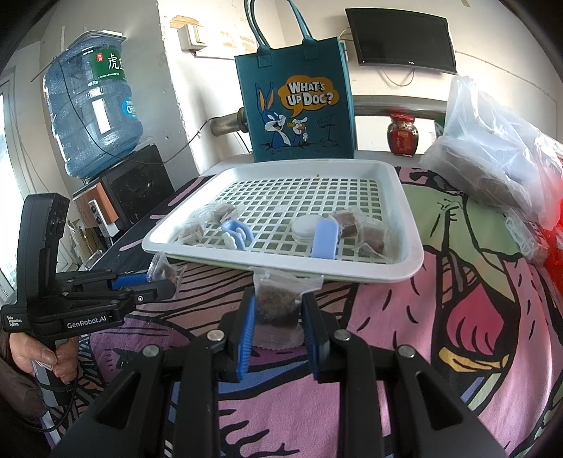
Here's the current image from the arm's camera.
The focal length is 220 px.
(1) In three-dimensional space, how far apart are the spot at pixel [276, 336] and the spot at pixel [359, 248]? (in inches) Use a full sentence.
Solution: The distance of the spot at pixel [276, 336] from the spot at pixel [359, 248] is about 4.3 in.
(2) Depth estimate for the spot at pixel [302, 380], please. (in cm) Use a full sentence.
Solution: The spot at pixel [302, 380] appears at a camera distance of 12.4 cm.
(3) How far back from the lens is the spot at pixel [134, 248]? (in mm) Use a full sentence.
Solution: The spot at pixel [134, 248] sits 305 mm from the camera.
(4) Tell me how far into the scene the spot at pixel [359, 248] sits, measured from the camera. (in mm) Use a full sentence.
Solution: From where the picture was taken, the spot at pixel [359, 248] is about 182 mm away.
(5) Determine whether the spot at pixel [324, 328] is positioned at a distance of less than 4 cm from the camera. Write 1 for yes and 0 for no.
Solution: 0
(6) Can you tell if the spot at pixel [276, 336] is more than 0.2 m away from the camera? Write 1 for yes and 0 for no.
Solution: 0
